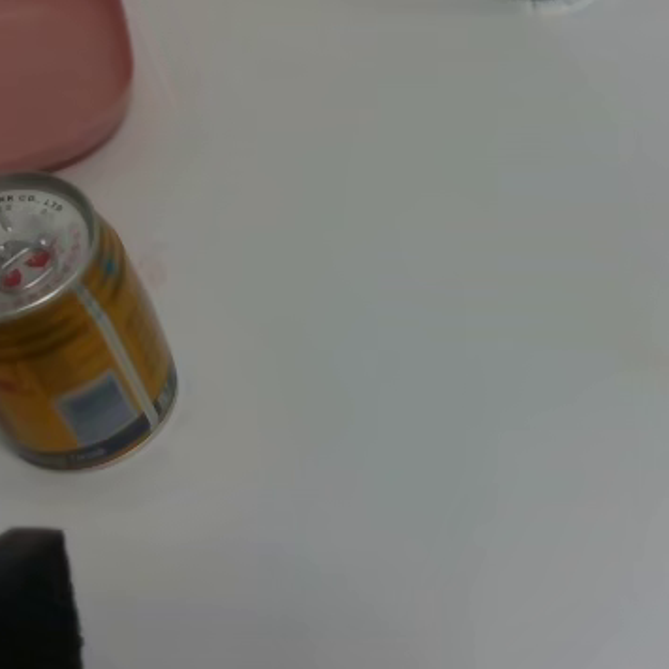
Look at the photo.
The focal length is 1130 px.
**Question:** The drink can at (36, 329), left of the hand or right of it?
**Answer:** Left

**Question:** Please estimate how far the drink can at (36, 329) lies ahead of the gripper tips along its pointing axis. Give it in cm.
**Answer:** About 21.2 cm

